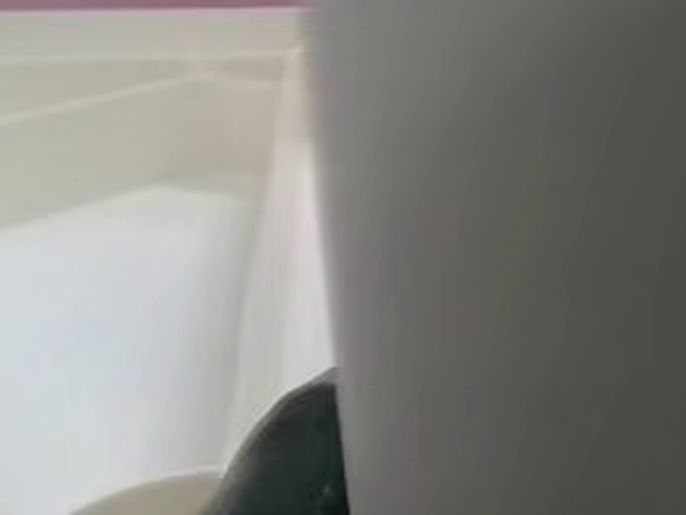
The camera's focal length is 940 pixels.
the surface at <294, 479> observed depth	2.5 in
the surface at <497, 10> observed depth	2.2 in
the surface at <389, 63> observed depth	2.4 in
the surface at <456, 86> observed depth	2.3 in
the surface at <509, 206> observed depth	2.4 in
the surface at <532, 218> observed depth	2.3 in
